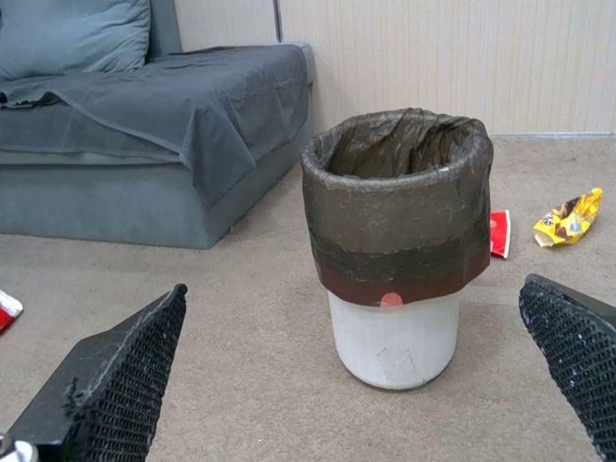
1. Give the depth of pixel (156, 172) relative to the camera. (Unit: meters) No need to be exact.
around 1.07 m
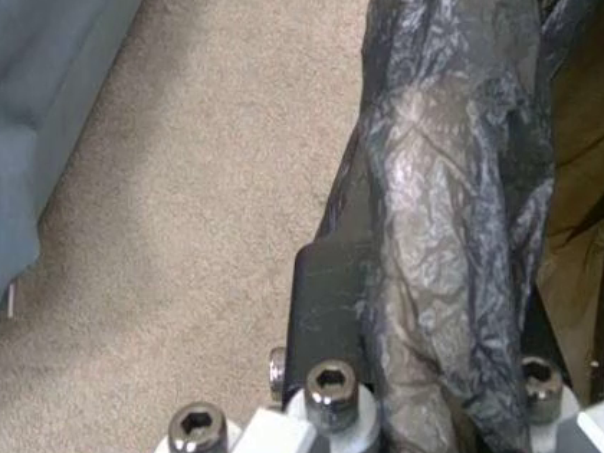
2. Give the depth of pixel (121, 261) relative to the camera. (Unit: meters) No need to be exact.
around 0.62 m
